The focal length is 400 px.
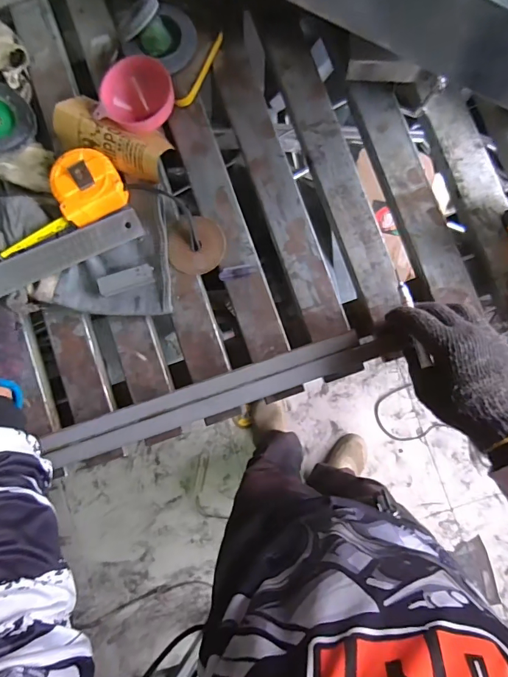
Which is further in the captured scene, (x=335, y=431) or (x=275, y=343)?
(x=335, y=431)

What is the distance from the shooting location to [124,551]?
1.296 metres

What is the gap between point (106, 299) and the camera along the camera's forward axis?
489mm

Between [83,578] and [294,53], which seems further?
[83,578]

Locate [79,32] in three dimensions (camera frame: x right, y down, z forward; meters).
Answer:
(-0.228, -0.399, 0.518)

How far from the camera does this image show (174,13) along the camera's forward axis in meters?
0.490

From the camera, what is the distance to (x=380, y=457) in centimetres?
127.0

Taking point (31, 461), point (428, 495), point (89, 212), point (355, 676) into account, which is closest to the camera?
point (355, 676)

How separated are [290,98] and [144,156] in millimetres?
198

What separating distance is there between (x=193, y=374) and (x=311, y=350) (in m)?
0.145

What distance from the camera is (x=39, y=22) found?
1.692ft

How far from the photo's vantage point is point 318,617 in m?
0.277

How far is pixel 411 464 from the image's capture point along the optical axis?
4.168 feet

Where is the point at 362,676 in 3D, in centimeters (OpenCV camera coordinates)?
(6.2, 19.5, 22.9)

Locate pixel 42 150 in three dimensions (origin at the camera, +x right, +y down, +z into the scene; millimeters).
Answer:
(-278, -247, 521)

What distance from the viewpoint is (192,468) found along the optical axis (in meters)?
1.303

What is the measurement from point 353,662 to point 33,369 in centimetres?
44.8

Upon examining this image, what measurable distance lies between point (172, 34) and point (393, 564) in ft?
2.067

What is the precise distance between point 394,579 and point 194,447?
41.15 inches

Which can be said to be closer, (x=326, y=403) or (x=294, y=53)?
(x=294, y=53)

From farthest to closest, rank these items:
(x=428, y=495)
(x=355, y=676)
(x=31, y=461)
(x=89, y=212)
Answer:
1. (x=428, y=495)
2. (x=89, y=212)
3. (x=31, y=461)
4. (x=355, y=676)

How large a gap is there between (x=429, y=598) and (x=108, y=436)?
358 millimetres

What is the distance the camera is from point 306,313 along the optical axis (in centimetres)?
47.8
